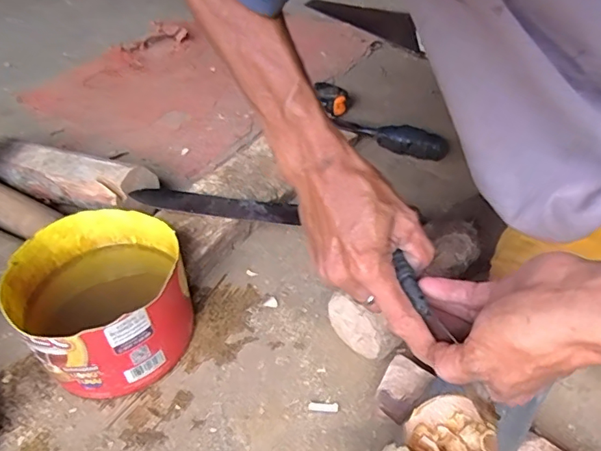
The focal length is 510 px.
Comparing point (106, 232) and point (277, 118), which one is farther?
point (106, 232)

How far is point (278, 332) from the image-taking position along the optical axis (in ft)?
1.62

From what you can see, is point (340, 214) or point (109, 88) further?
point (109, 88)

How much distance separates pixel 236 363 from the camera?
469mm

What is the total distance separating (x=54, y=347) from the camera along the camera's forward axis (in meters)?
0.39

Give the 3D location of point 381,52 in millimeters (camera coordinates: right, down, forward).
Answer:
(146, -312, 929)

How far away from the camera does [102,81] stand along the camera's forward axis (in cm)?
92.7

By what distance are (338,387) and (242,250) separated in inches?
8.05

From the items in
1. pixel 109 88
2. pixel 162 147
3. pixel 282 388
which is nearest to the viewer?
pixel 282 388

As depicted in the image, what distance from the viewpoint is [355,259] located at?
31.9 centimetres

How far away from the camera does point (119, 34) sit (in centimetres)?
132.7

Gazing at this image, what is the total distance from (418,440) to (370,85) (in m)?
0.63

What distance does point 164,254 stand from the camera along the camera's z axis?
51.0 cm

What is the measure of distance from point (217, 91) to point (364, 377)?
0.57 meters

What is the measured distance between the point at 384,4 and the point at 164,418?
94.1 cm

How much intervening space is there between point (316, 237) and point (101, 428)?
25.9 cm

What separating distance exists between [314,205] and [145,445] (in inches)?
9.80

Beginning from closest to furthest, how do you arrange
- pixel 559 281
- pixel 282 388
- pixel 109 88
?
1. pixel 559 281
2. pixel 282 388
3. pixel 109 88

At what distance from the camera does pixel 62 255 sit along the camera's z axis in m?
0.49

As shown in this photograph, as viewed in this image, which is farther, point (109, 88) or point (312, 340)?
point (109, 88)

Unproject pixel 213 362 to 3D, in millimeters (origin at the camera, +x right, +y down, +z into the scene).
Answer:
(-82, 128, 471)

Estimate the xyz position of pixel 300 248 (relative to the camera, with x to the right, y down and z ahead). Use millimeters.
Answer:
(0, 26, 575)

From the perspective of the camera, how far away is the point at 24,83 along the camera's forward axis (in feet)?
3.43
